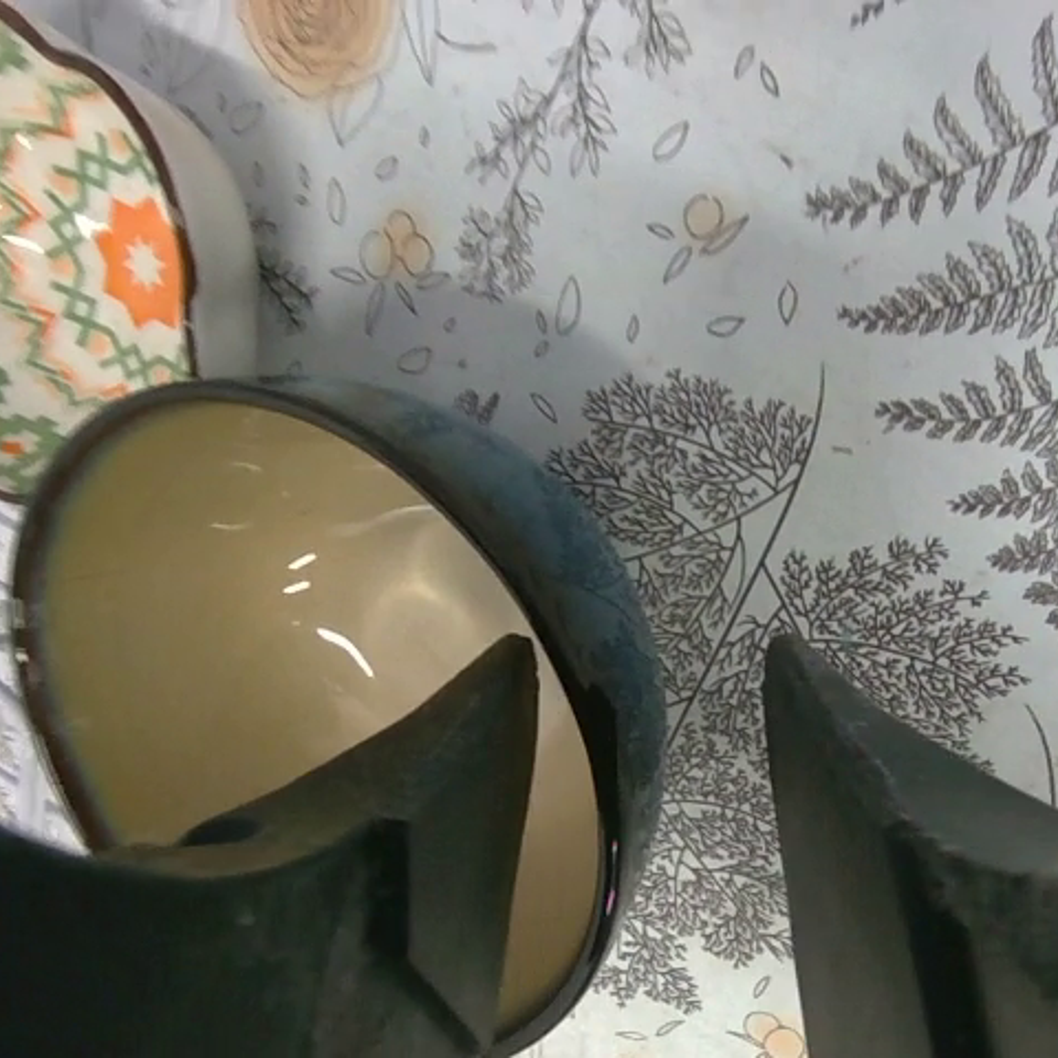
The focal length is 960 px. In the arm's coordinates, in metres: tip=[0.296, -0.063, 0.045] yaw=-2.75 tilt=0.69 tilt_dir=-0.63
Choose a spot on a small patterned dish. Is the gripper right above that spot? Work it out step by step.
Small patterned dish: pixel (31, 186)
Where the gripper would land: (649, 656)
Offset right in the image: about -0.144 m
Offset up in the image: about 0.075 m
Image right, in the arm's axes = (cos(yaw), sin(yaw)) = (cos(-2.75), sin(-2.75)) = (-0.924, -0.382)
Image up, in the arm's axes = (-sin(yaw), cos(yaw)) = (0.382, -0.924)
Move = offset right * image right + offset up * image up = -0.144 * (-0.924, -0.382) + 0.075 * (0.382, -0.924) = (0.162, -0.014) m
Target = tip + move = (0.296, -0.063) + (0.162, -0.014) = (0.458, -0.077) m
Distance to move = sqrt(0.162^2 + (-0.014)^2) = 0.163 m
Lined up (within 0.02 m)? 0.163 >= 0.02, so no
